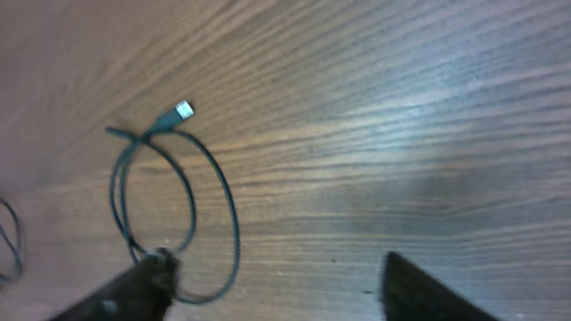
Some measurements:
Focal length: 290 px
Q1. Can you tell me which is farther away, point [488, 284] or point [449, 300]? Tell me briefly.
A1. Looks like point [488, 284].

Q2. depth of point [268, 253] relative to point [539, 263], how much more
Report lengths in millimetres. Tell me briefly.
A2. That's about 79 mm.

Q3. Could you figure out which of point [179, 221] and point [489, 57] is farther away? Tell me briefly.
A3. That's point [179, 221].

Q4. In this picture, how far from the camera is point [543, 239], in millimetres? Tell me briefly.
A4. Point [543, 239] sits about 162 mm away.

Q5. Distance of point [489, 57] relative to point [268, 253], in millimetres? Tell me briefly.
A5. Close to 206 mm.

